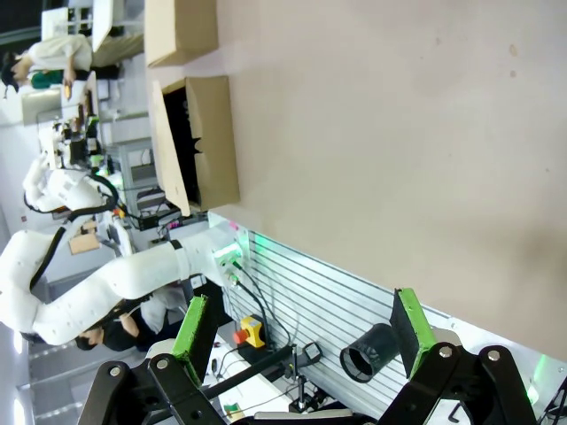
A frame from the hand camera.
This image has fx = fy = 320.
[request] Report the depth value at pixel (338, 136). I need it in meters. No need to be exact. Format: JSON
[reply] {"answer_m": 0.40}
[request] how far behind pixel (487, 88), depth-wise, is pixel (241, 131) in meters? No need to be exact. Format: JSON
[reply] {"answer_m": 0.33}
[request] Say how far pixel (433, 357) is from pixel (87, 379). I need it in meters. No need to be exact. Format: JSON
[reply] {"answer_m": 4.34}
